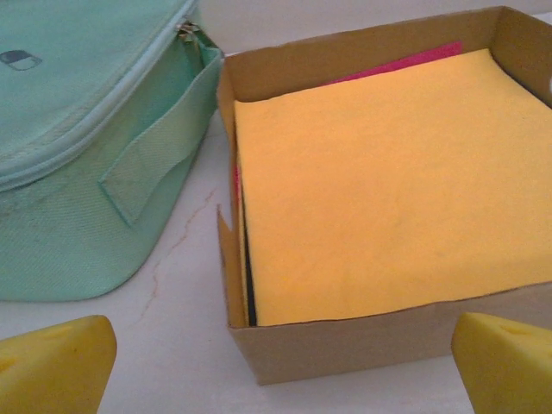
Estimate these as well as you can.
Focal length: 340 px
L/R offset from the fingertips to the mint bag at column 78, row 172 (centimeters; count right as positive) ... -9
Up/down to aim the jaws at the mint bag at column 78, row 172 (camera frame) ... up
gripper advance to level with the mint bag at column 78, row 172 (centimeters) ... 7
